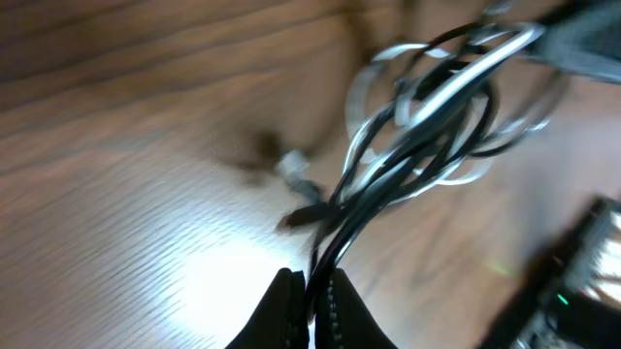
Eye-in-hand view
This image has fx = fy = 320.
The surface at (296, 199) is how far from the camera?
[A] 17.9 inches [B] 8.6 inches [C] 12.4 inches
[B] 8.6 inches
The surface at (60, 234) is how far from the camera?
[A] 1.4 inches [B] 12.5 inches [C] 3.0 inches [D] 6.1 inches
[D] 6.1 inches
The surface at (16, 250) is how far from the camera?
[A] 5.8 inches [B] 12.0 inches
[A] 5.8 inches
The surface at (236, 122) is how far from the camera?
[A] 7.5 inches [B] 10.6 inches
[A] 7.5 inches
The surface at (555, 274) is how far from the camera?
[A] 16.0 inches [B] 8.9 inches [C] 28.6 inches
[A] 16.0 inches
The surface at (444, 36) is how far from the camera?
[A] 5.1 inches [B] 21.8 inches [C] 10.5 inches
[C] 10.5 inches
